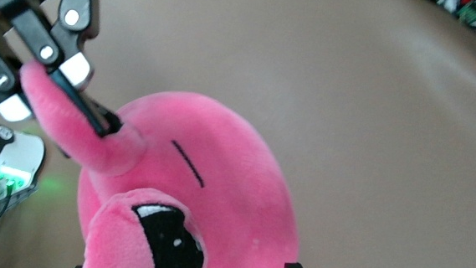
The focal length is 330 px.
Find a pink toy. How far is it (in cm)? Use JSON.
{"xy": [156, 239], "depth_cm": 13.9}
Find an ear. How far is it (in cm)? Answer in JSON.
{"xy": [144, 263], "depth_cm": 13.4}
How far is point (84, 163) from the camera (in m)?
0.171
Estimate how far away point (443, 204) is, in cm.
49.6
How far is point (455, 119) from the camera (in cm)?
53.3
